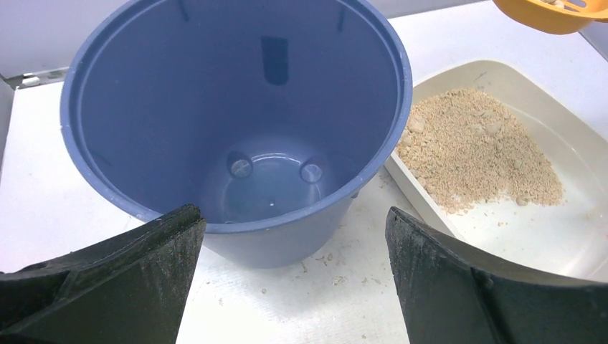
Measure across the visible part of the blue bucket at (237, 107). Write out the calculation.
Physical span ≈ 21.3 cm
Opposite edges: (62, 134), (400, 134)
Apparent span = 400 − 62 = 338 px
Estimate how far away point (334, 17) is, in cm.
27.9
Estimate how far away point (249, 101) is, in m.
0.41
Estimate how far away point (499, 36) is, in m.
0.63
